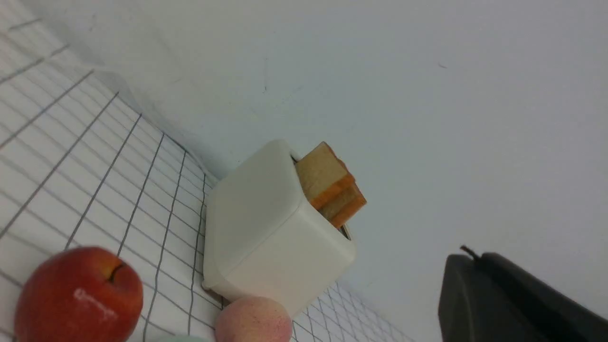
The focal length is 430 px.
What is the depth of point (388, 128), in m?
0.82
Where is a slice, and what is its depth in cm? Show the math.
Position in the image: (338, 210)
Edges: (336, 196), (351, 216)
Size in pixels = sqrt((351 - 336)^2 + (216 - 196)^2) = 25 px
Actual size ≈ 3.1 cm
Depth = focal length * actual size / size in pixels = 430 * 3.1 / 25 = 53.3 cm
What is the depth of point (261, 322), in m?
0.45
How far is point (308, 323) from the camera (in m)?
0.68
